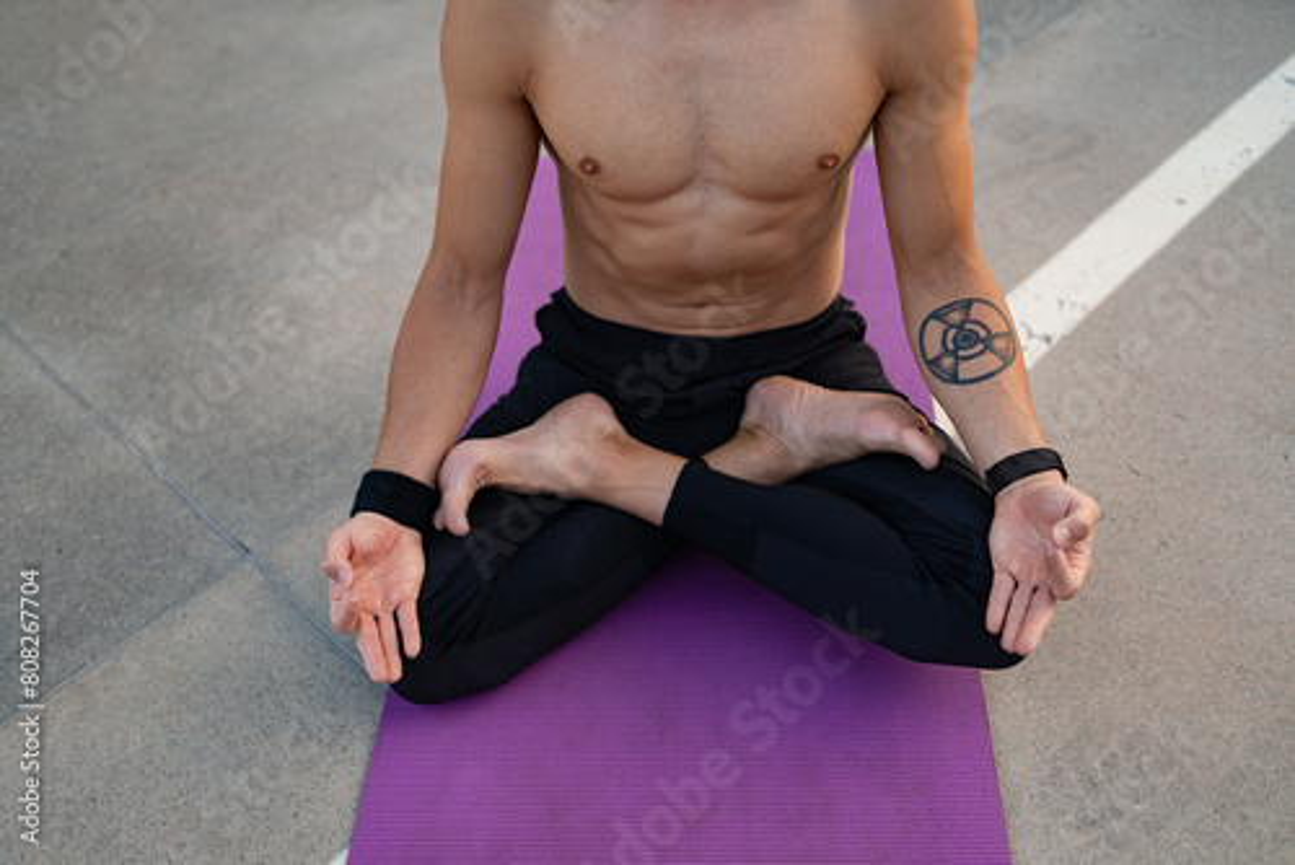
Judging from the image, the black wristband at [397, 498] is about 0.07 meters long.
